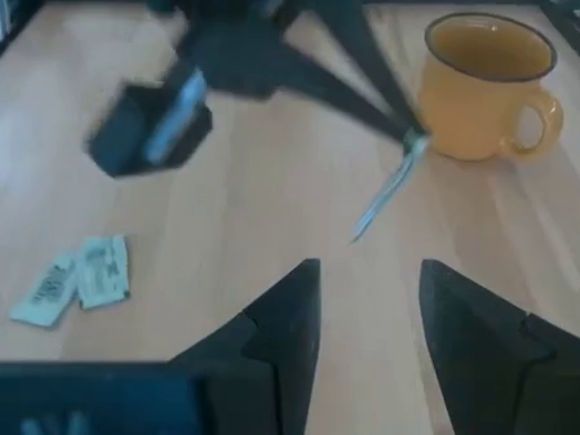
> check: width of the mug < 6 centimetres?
No.
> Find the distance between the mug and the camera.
38.5 centimetres.
